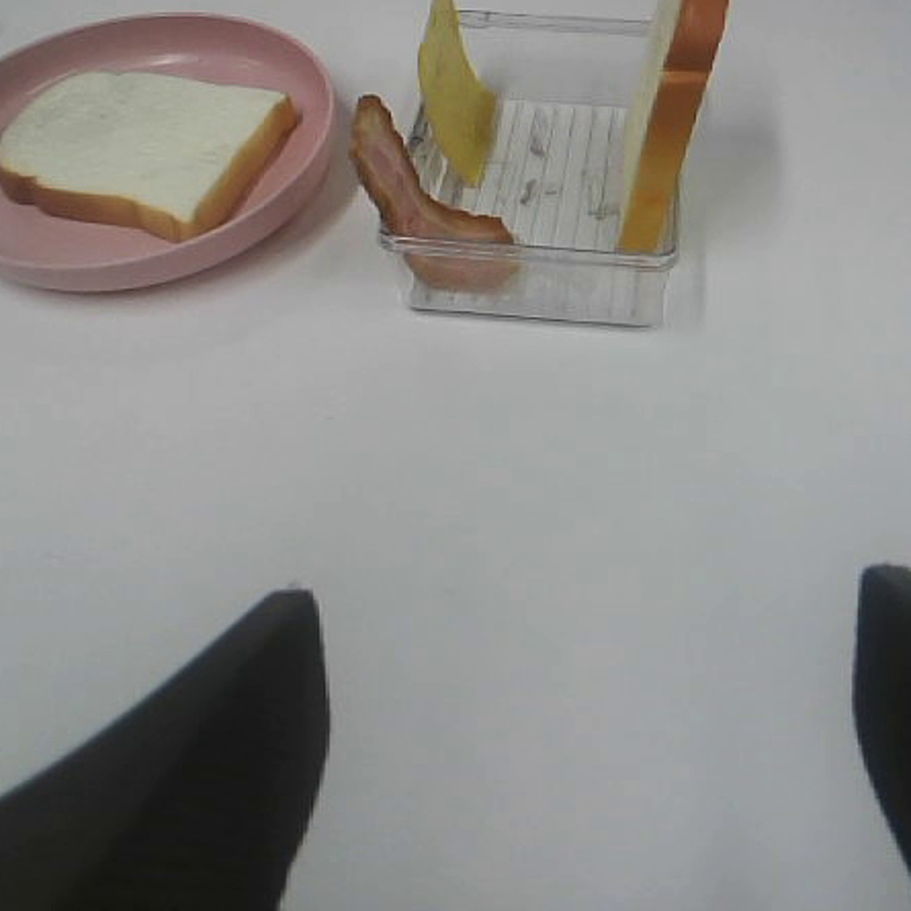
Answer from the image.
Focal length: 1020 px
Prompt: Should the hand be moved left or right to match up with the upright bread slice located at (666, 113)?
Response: right

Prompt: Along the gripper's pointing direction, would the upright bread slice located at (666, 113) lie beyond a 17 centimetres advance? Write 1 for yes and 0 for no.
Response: 1

